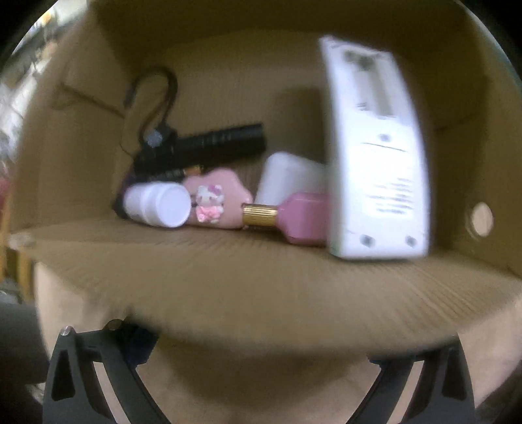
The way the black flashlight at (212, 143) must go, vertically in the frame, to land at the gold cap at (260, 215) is down.
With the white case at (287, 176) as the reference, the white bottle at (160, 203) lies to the left in the picture.
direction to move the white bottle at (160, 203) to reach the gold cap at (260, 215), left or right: right
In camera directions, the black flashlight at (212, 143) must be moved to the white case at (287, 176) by 4.3 cm right, 2.3 cm down and 0.6 cm back.
